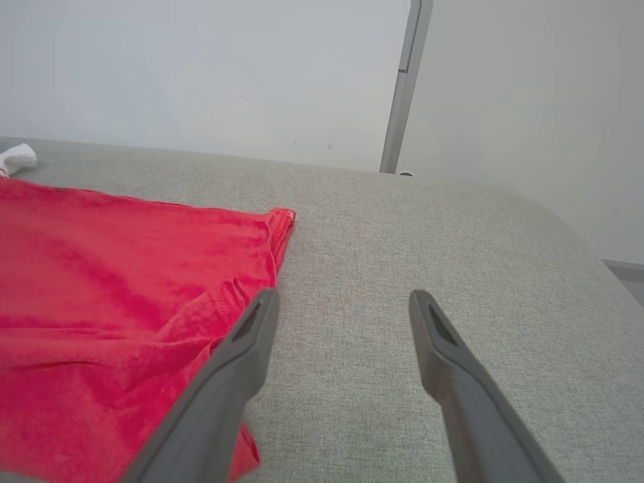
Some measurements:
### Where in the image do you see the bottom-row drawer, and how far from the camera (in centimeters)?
no bottom-row drawer visible

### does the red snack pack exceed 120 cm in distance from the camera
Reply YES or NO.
not visible

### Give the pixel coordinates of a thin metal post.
(404, 86)

